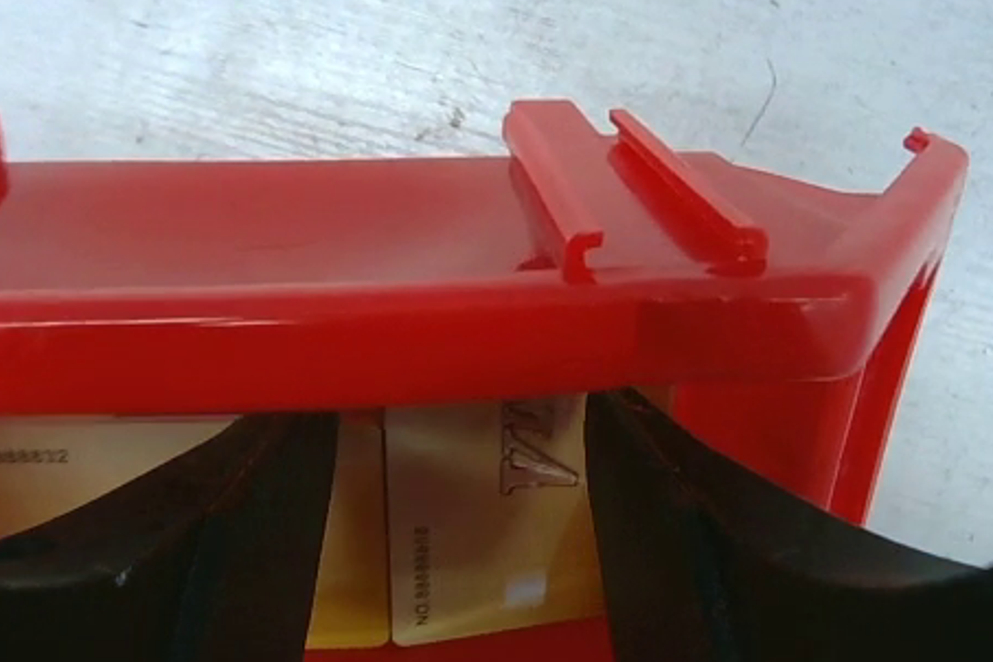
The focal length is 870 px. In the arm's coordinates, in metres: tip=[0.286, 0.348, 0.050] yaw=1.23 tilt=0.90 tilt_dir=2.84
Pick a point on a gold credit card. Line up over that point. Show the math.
Gold credit card: at (492, 546)
Going straight down, the gripper lands at: (461, 390)
Gap right in the image: about 0.006 m
Gap up in the image: about -0.032 m
Image right, in the arm's axes = (cos(yaw), sin(yaw)) = (cos(1.23), sin(1.23)) = (0.334, 0.942)
Image up, in the arm's axes = (-sin(yaw), cos(yaw)) = (-0.942, 0.334)
Move = gap right * image right + gap up * image up = 0.006 * (0.334, 0.942) + (-0.032) * (-0.942, 0.334) = (0.032, -0.005) m
Target = tip + move = (0.286, 0.348) + (0.032, -0.005) = (0.318, 0.343) m
Length of the move = sqrt(0.032^2 + (-0.005)^2) = 0.032 m
Lined up to begin with (within 0.02 m)? 0.032 >= 0.02, so no
